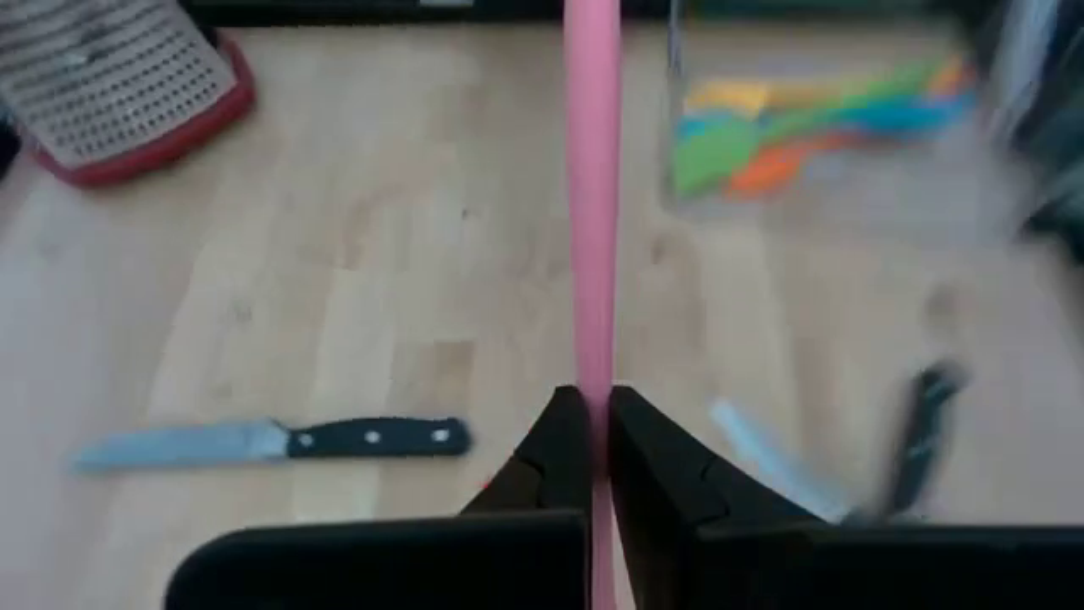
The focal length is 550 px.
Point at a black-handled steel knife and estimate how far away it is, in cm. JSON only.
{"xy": [366, 438], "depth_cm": 28.8}
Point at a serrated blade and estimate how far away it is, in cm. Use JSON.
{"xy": [234, 441], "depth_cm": 29.7}
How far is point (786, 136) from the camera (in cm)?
37.7
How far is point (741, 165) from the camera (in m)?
0.371
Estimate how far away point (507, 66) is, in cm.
43.0
